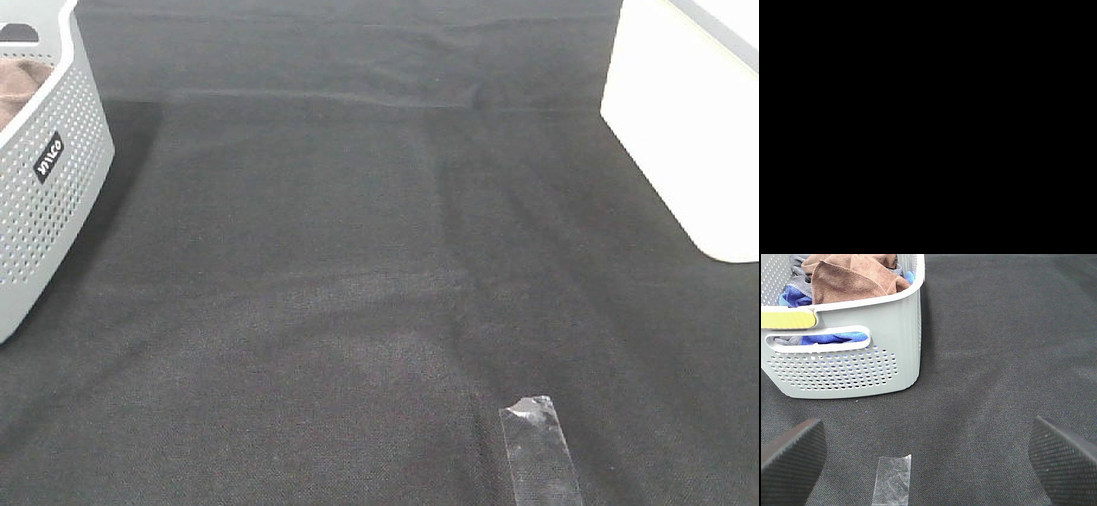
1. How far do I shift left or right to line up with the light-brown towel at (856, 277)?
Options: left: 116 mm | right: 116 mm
left: 116 mm
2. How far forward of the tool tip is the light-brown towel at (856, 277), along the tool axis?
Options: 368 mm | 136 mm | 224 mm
368 mm
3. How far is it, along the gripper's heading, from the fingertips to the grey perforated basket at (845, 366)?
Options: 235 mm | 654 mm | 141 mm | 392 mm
235 mm
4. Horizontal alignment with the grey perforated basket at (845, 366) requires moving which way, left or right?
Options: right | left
left
